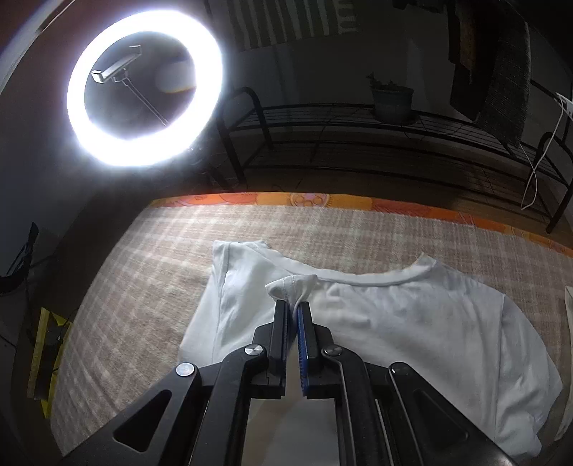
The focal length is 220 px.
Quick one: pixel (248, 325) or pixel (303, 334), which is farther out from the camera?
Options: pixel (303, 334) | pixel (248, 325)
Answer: pixel (248, 325)
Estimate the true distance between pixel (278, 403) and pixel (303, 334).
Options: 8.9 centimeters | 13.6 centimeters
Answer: 8.9 centimeters
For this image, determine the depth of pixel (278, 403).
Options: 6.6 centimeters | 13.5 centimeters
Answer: 13.5 centimeters
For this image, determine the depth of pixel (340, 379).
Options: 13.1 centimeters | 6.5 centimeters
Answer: 6.5 centimeters
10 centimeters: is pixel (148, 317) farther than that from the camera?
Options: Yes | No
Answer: Yes
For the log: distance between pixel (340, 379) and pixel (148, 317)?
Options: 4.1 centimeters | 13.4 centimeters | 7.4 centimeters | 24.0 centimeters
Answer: 24.0 centimeters
